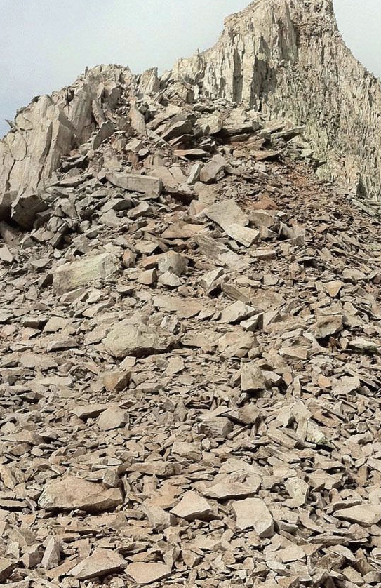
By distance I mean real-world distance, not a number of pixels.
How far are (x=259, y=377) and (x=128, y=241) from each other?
17.4 feet

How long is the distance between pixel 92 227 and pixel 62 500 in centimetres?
788

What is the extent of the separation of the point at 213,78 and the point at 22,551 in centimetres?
2508

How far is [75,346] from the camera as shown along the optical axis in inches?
440

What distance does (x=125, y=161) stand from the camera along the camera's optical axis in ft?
52.7

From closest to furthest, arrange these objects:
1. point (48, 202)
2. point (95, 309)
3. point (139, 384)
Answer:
point (139, 384)
point (95, 309)
point (48, 202)

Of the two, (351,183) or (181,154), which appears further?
(351,183)

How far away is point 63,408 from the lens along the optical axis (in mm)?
9696

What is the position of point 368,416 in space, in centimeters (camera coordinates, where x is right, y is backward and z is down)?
(293, -941, 200)

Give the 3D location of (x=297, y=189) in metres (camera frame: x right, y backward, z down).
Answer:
(3.23, -16.73, -3.16)

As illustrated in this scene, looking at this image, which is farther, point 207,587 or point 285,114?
point 285,114

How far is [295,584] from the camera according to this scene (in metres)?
6.20

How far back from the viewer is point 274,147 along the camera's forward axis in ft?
60.1

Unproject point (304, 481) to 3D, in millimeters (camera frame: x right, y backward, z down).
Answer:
(1547, -7816, 2508)

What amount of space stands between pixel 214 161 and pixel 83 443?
31.6 feet

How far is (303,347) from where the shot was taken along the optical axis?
1055cm

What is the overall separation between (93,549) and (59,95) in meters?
16.0

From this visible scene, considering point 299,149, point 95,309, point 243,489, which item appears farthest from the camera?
point 299,149

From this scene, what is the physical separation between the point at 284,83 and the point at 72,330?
24343mm

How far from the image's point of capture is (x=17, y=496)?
8.06 metres

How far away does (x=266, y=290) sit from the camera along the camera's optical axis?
479 inches

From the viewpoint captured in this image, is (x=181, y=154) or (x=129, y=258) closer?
(x=129, y=258)

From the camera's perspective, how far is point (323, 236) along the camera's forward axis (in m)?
14.5
